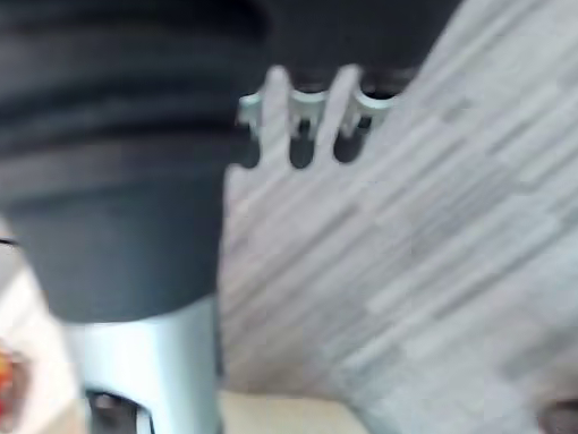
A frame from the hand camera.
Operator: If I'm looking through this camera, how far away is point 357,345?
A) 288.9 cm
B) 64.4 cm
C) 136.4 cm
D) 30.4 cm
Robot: B
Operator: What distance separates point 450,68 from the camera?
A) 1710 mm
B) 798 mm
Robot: B
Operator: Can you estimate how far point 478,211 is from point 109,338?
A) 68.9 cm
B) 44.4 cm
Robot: A
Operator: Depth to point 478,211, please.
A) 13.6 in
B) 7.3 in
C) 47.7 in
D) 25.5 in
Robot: D
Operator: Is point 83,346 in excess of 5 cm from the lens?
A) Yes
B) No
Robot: A
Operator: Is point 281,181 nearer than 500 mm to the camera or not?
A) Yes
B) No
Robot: B
